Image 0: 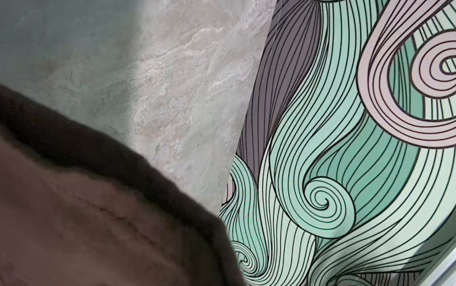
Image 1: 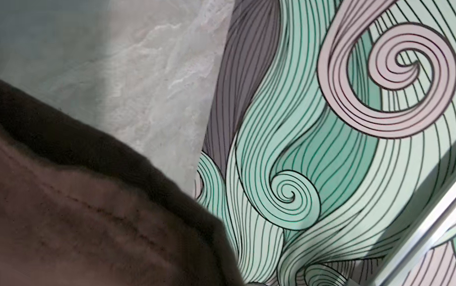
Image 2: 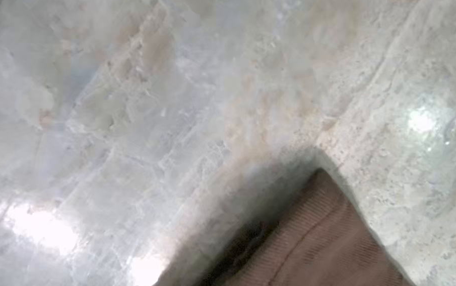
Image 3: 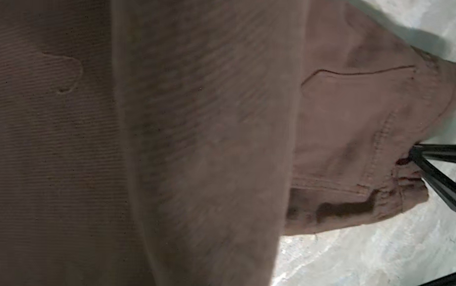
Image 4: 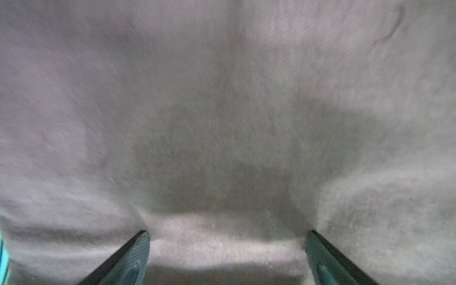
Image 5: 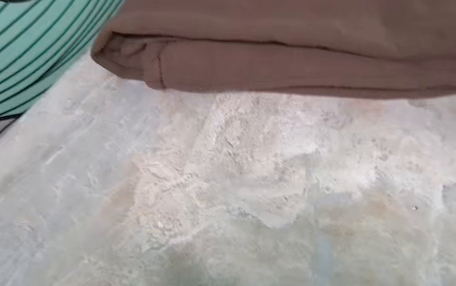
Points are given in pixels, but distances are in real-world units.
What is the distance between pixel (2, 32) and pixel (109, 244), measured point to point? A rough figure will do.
0.20 meters
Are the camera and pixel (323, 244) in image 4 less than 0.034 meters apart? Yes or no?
No
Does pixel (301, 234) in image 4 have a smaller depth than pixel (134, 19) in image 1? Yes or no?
Yes
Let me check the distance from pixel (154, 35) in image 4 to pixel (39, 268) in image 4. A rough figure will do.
0.16 meters
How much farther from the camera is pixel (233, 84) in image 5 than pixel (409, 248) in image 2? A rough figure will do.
0.05 meters
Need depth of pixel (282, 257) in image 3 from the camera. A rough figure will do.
0.38 meters
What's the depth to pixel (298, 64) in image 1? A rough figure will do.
0.53 meters
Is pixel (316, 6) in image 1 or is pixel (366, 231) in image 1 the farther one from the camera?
Pixel (366, 231) in image 1
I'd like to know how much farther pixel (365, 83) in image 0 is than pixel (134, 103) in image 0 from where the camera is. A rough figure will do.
0.17 meters
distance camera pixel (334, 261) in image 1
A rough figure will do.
0.67 meters
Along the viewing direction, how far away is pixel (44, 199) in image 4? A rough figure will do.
0.10 meters
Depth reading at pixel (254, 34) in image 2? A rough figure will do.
0.13 meters
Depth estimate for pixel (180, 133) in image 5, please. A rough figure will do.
0.22 meters
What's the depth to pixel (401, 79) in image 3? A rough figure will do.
0.33 meters
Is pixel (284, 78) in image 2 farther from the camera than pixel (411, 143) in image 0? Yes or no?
No
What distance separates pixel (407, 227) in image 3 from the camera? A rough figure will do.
0.49 meters
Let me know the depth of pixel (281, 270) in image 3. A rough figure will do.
0.39 meters
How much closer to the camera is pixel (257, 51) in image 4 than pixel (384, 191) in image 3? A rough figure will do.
0.32 meters
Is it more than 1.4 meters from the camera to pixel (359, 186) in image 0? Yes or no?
No
